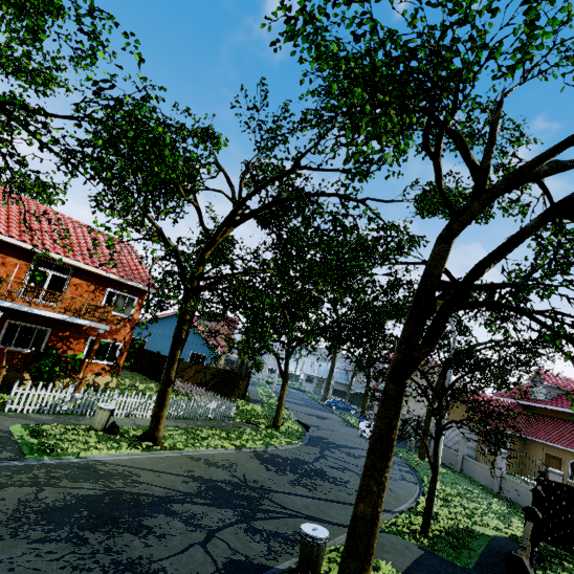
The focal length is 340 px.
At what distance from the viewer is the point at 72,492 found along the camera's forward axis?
8374 millimetres

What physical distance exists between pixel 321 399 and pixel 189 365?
32.1 metres

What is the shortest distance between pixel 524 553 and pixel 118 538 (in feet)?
24.9

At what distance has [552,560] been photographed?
1174cm

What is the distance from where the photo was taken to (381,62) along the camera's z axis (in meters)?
6.26

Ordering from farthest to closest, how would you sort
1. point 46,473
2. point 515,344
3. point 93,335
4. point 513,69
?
point 93,335
point 515,344
point 46,473
point 513,69

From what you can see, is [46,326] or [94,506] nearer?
[94,506]

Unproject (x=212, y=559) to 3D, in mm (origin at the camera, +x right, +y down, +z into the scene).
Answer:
(-1631, 5942, 7186)

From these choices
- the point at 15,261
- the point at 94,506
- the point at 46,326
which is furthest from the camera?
the point at 46,326

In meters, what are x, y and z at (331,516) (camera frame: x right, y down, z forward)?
(1.47, 7.62, 10.99)

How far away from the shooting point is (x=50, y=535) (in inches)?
260

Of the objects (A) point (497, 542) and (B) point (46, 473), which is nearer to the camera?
(B) point (46, 473)

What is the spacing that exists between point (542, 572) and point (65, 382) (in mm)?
20787

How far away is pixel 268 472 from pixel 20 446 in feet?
28.4

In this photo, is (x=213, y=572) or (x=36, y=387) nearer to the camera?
(x=213, y=572)

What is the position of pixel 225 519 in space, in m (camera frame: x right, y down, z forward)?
(-1.68, 6.36, 9.06)

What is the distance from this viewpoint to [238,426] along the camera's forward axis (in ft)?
65.7

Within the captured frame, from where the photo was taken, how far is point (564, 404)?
28.5 metres

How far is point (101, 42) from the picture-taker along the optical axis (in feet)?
19.7

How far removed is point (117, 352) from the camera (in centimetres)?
2076

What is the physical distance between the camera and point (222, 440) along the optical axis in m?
16.5

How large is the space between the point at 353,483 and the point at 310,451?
4.17m

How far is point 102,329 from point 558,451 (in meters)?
33.4
